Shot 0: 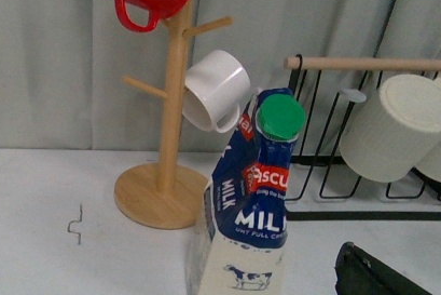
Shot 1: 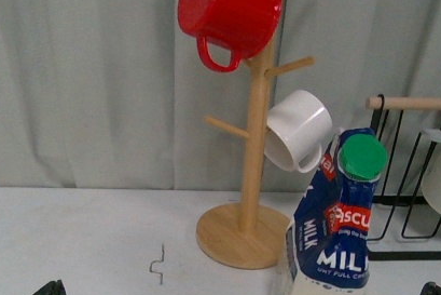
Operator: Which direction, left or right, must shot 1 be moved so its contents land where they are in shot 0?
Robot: left
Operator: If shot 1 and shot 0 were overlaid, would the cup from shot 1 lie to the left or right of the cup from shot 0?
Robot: right
